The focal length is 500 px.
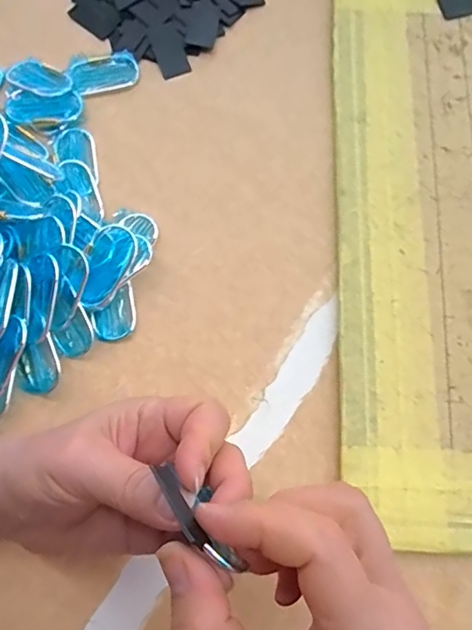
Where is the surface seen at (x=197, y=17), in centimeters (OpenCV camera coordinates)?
(-3.2, -24.0, 41.8)

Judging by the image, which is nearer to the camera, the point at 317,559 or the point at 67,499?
the point at 317,559

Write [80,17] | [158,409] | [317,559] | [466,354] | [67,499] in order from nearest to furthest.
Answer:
[317,559] → [67,499] → [158,409] → [466,354] → [80,17]

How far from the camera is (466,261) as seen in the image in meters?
0.349

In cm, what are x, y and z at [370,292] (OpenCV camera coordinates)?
(9.2, -1.5, 34.0)

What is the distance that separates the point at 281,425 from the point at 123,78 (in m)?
0.297

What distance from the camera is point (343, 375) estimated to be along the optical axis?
0.323 m

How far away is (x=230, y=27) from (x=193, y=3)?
0.115 ft

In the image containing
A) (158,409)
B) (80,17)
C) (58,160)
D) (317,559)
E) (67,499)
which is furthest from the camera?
(80,17)

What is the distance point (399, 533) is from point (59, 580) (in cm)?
20.2

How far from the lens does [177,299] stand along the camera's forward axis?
35.0 centimetres

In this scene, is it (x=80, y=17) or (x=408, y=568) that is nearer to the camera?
(x=408, y=568)

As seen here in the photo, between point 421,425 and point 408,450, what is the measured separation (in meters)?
0.018

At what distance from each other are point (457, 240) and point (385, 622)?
266 millimetres

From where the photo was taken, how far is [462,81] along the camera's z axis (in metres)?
0.397

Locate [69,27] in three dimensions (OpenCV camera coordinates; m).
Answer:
(-0.138, -0.237, 0.425)

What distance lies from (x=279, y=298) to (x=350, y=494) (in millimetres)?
185

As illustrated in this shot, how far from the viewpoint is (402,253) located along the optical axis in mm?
351

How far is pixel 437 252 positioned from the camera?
0.351 m

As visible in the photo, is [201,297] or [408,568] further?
[201,297]

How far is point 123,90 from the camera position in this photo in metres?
0.406

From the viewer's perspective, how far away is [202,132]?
1.281 ft

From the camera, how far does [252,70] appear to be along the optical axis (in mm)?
409
